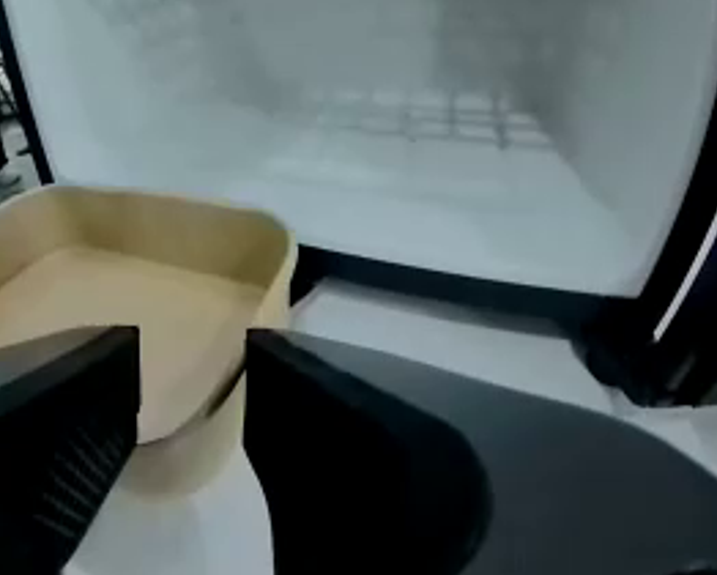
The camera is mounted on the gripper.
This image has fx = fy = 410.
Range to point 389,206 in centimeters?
Roughly 24.7 cm
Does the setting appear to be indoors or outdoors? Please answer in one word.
Indoors
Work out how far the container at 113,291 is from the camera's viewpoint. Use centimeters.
Roughly 17.0 cm
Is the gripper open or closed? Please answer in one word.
Open
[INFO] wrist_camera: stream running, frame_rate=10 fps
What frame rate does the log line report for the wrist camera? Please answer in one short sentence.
The reported frame rate is 10 fps.
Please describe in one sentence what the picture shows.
Two dark gripper jaws are positioned at the rim of an empty tan container with rounded corners, which rests on a white surface in front of a large pale panel with a black border.
